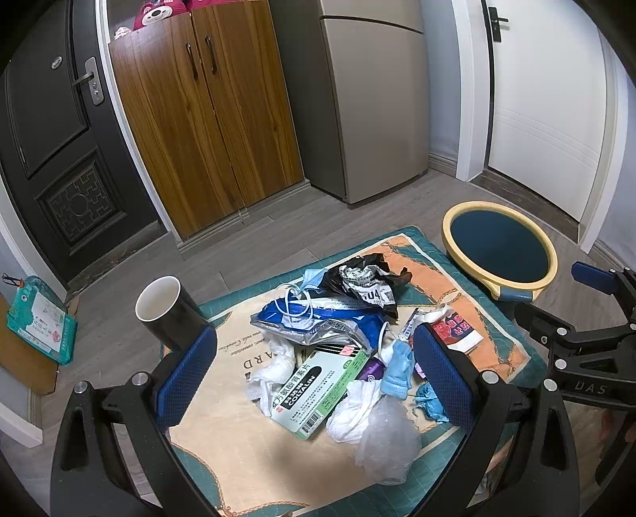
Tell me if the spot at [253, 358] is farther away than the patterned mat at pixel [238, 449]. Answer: Yes
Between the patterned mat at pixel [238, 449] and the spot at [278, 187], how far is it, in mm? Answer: It comes to 960 mm.
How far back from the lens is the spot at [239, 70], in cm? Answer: Estimated at 63.8 cm.
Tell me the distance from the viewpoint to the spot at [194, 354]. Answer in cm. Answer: The depth is 8.2 cm.
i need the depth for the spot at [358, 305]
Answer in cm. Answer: It's roughly 30.9 cm from the lens.
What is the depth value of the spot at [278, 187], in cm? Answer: Estimated at 100.9 cm.
